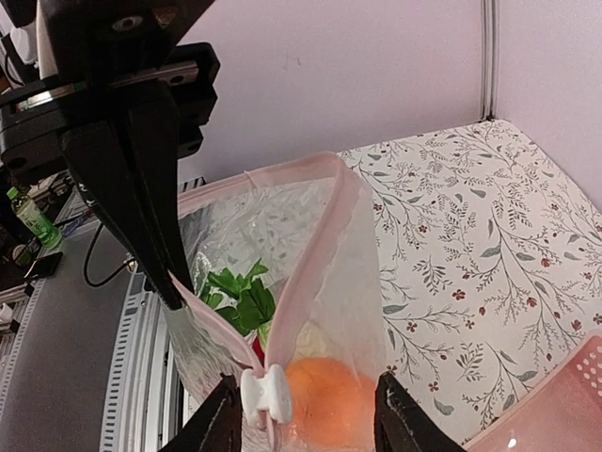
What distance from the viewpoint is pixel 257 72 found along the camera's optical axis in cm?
58.7

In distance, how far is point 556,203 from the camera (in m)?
0.433

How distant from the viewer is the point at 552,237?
0.394 m

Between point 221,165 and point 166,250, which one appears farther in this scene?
point 221,165

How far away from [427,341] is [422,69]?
0.559m

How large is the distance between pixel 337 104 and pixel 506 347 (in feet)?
1.828

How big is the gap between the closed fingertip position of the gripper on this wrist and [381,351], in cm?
29.4

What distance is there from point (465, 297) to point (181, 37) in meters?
0.421

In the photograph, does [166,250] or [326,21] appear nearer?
[166,250]

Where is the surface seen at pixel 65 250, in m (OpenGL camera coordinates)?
(-0.640, -0.069, -0.701)

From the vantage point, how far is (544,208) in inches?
17.12

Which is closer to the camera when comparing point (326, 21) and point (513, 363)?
point (513, 363)

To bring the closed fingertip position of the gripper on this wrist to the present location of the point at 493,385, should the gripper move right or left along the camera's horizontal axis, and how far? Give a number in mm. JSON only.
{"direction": "right", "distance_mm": 217}

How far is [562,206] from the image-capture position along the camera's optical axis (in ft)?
1.393

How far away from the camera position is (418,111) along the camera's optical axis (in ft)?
2.236

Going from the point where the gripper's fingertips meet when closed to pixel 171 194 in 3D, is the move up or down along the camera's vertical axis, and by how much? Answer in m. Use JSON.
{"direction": "up", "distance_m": 0.063}

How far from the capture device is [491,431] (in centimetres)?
20.0

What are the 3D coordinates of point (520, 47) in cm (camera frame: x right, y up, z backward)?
(44.8, 36.3, -48.3)

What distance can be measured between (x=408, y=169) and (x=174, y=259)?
1.800 feet

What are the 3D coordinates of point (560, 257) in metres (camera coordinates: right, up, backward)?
(0.383, -0.049, -0.368)

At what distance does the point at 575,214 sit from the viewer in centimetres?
40.5

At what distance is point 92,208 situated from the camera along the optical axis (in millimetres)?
130

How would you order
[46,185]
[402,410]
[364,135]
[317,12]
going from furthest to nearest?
[46,185] > [364,135] > [317,12] > [402,410]

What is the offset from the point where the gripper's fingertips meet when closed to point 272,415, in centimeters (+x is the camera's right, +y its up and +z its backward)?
(-1.0, -0.3, 1.2)

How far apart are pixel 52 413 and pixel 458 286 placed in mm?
694

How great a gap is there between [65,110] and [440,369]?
1.317 feet

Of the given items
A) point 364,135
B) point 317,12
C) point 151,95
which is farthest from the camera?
point 364,135
